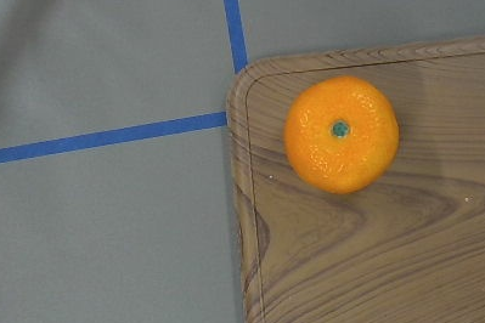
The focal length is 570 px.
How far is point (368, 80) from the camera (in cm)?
38.5
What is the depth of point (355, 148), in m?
0.331
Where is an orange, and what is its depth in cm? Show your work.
Position in the image: (340, 124)
Edge pixels: (299, 175), (381, 93)
Apparent span = sqrt((381 - 299)^2 + (175 - 93)^2) = 116 px
Actual span ≈ 6.9 cm
Distance from the camera = focal length * actual span / apparent span = 570 * 6.9 / 116 = 33.9 cm
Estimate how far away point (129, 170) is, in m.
0.394
